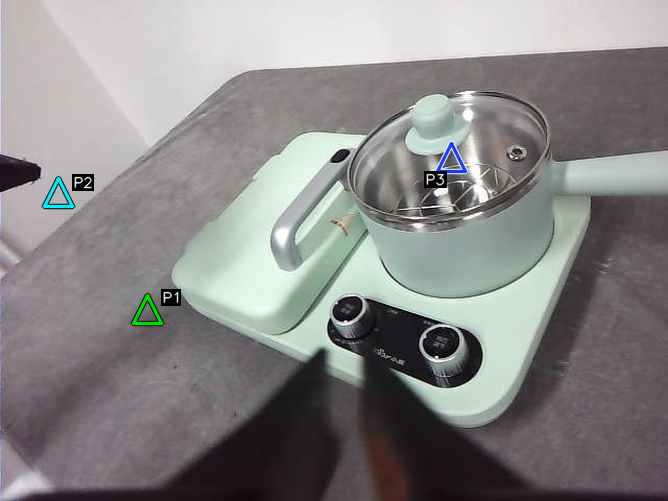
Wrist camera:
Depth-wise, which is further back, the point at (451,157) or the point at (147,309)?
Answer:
point at (147,309)
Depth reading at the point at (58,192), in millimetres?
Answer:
1412
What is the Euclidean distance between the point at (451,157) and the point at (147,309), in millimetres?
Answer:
433
